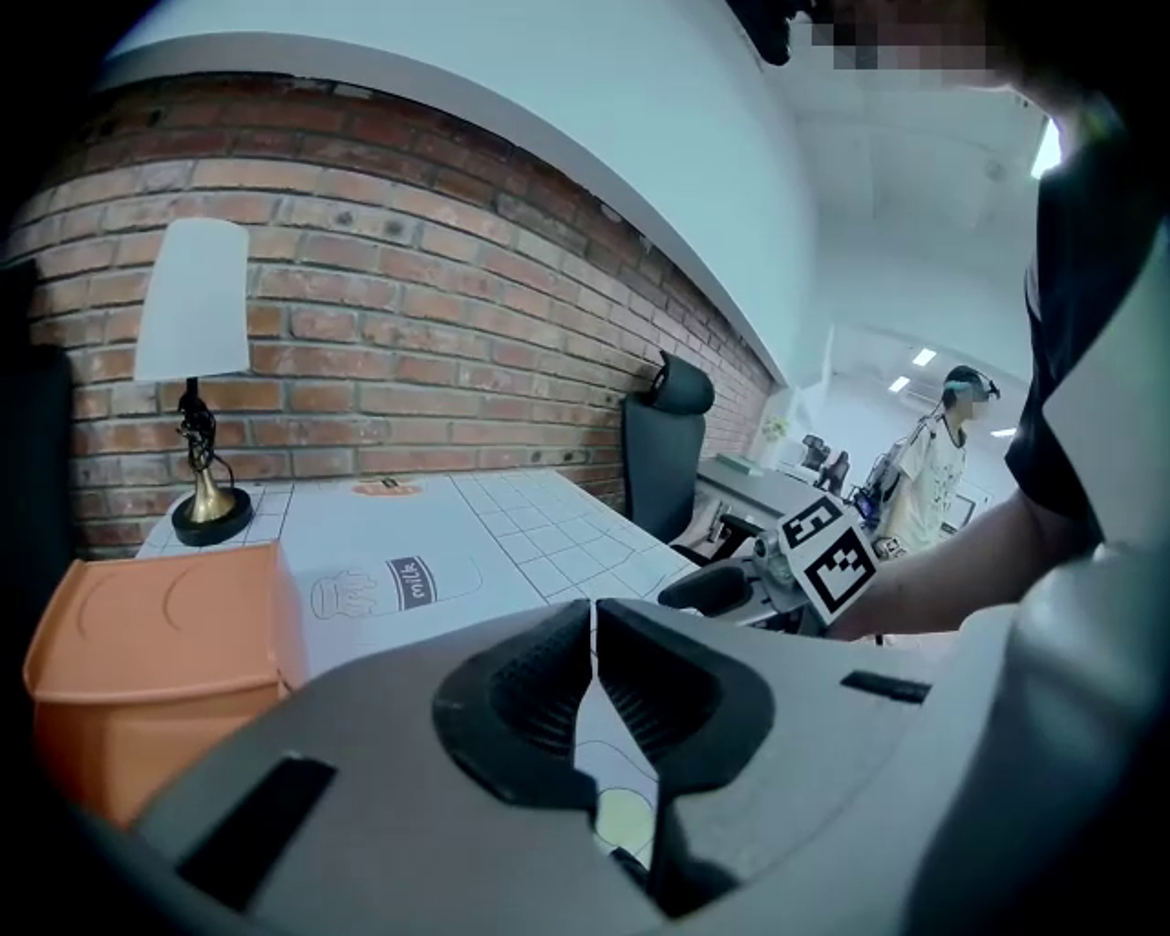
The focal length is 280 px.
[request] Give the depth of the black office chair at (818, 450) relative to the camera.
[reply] around 3300 mm
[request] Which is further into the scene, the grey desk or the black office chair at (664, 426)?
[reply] the grey desk
